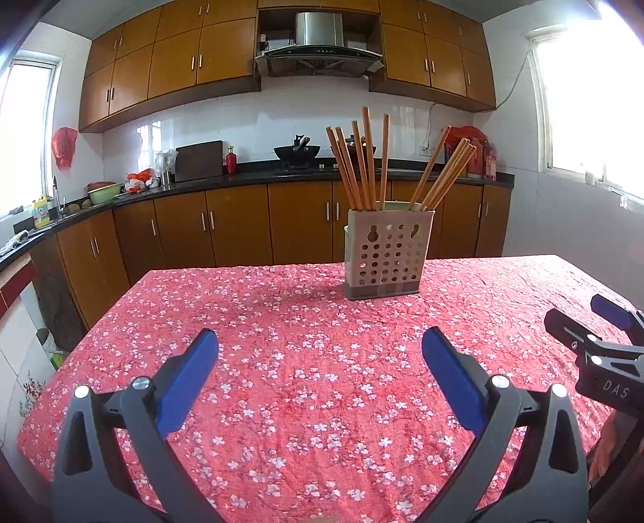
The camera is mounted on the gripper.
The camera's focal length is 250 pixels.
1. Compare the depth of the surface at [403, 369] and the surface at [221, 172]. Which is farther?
The surface at [221, 172].
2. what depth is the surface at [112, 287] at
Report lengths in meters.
1.22 m.
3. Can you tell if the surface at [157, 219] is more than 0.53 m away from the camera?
Yes.
